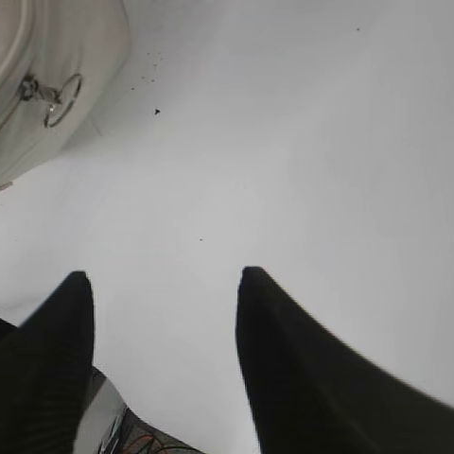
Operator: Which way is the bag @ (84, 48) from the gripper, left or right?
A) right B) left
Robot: B) left
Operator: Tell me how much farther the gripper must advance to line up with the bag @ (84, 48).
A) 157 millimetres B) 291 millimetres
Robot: A) 157 millimetres
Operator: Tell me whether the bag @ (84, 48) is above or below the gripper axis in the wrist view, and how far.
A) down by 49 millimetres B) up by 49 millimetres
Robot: B) up by 49 millimetres
